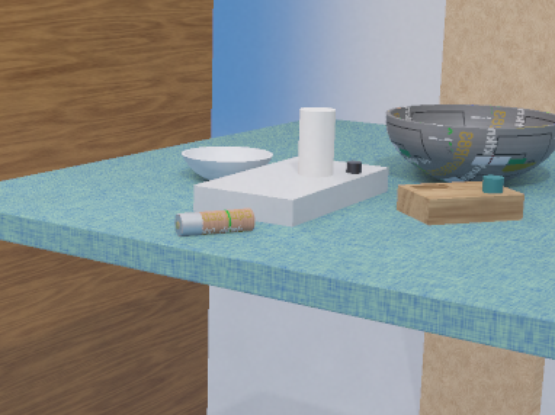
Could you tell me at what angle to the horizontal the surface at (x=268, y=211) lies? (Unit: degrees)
90 degrees
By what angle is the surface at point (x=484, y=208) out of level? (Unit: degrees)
90 degrees
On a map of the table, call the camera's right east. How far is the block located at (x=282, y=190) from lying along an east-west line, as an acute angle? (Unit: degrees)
60 degrees
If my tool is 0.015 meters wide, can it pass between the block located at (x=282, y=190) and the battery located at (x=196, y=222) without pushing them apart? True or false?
true
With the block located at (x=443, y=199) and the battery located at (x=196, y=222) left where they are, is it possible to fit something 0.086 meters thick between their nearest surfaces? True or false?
true
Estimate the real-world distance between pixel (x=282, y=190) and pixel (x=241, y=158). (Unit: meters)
0.235 meters
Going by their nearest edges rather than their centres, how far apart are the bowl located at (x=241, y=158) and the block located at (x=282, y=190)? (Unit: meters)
0.016 meters
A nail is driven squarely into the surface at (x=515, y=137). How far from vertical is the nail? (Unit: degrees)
84 degrees
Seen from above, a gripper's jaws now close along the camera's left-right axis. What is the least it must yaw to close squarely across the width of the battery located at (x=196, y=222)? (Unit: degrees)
64 degrees
